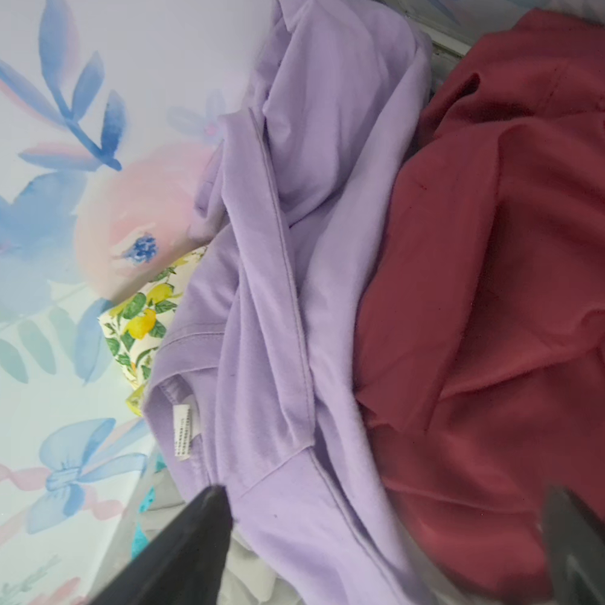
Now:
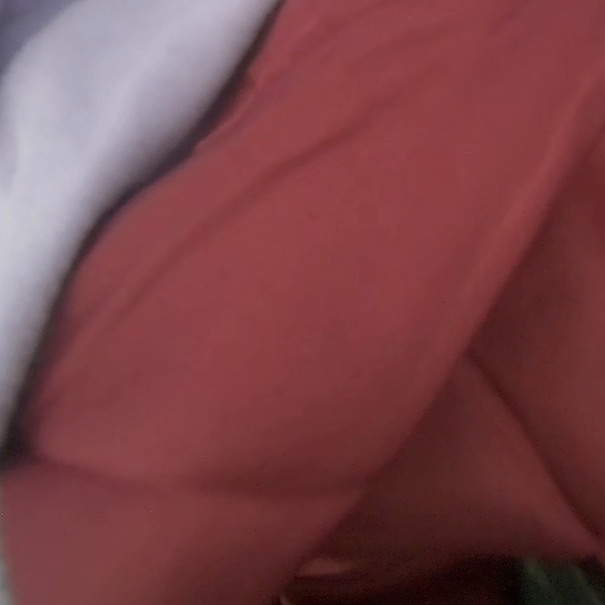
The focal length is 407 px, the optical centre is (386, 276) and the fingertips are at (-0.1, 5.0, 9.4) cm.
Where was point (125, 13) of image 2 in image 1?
[340, 229]
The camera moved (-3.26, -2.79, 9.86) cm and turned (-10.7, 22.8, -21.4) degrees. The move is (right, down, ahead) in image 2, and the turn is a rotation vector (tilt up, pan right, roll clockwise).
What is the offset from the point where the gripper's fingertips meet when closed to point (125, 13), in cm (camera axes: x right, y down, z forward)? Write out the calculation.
Match in image 1: (340, 229)
Lens distortion: small, but non-square pixels can throw off triangulation
Estimated depth ≈ 7.6 cm
Right of the camera ≈ -4.9 cm
Down from the camera ≈ -4.6 cm
From the fingertips = (right, down, depth) − fingertips = (-4.9, -4.6, 7.6) − (-0.1, 5.0, 9.4) = (-4.8, -9.6, -1.8) cm
Would closing now pinch that exact spot? no
